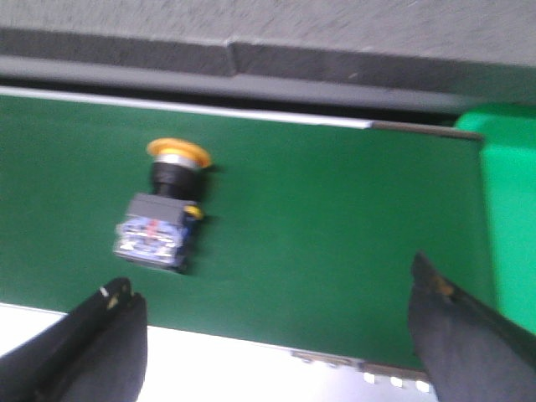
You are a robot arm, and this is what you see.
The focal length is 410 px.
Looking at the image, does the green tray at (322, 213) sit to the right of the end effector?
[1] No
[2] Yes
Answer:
2
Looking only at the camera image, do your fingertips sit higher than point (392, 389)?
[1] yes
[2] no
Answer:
1
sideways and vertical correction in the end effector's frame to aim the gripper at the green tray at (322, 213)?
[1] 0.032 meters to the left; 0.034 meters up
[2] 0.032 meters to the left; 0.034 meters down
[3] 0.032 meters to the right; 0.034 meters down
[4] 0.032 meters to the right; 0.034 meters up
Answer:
3
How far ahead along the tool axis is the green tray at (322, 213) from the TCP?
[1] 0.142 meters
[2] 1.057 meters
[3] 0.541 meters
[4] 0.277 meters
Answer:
1
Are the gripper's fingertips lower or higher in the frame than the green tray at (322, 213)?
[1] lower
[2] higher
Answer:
1
